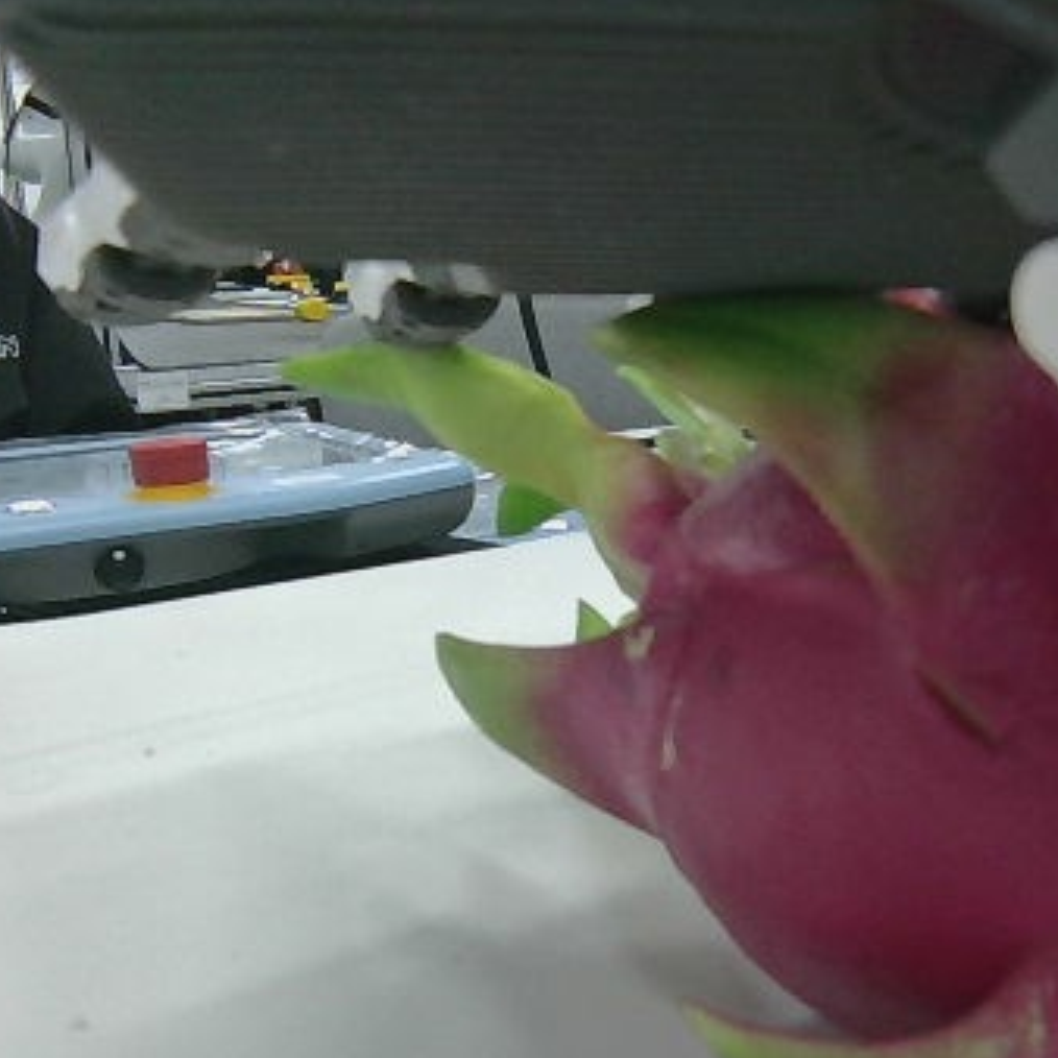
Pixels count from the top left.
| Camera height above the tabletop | 11 cm |
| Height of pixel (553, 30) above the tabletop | 12 cm |
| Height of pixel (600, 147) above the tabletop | 11 cm |
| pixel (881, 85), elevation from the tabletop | 12 cm |
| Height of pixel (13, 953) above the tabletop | 0 cm |
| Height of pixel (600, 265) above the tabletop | 11 cm |
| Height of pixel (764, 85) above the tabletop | 12 cm |
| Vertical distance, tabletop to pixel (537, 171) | 11 cm |
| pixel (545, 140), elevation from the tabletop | 12 cm |
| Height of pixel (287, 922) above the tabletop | 0 cm |
